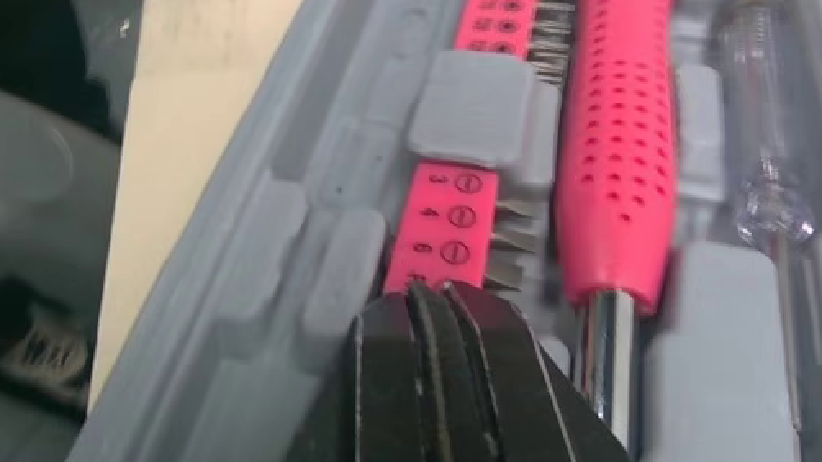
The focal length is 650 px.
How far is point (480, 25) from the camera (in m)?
0.153
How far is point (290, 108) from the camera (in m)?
0.139
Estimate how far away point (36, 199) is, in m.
0.308
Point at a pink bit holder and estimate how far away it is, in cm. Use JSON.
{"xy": [446, 226], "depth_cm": 11.8}
